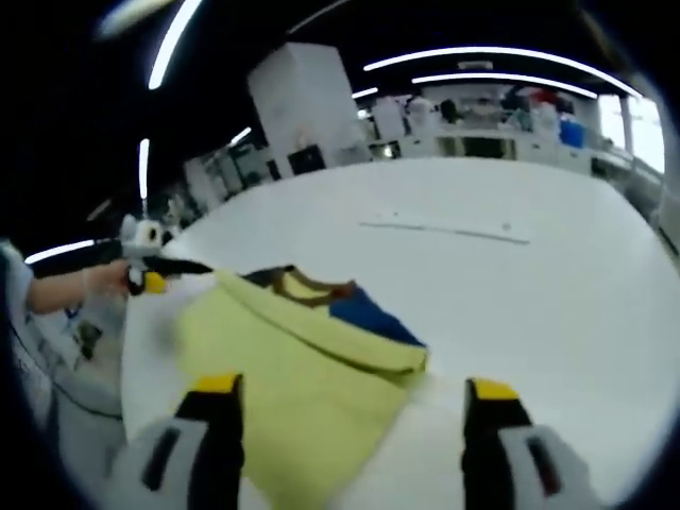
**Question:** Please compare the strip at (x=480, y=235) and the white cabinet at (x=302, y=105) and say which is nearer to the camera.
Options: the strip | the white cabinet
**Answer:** the strip

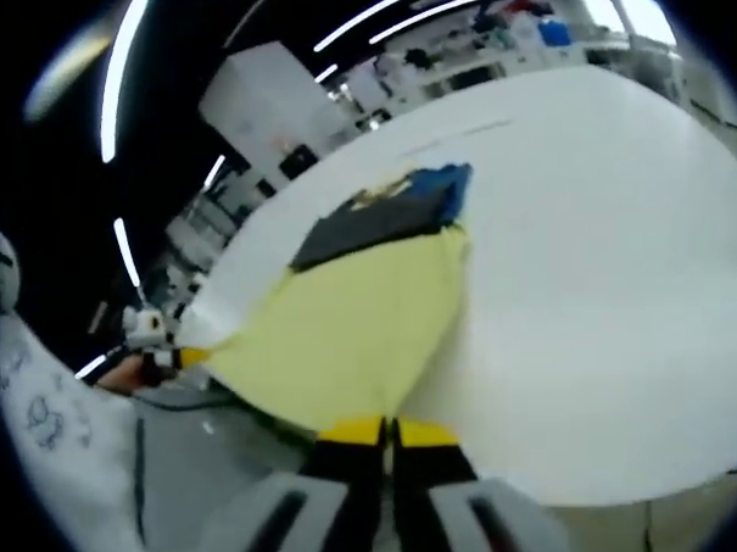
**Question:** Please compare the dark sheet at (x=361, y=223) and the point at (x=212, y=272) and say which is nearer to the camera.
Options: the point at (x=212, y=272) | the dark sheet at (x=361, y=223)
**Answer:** the dark sheet at (x=361, y=223)

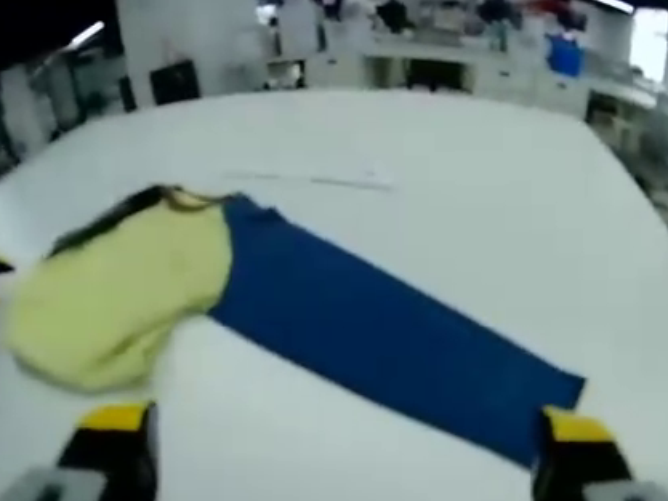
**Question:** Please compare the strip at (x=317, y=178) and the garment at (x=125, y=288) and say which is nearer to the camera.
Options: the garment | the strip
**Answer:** the garment

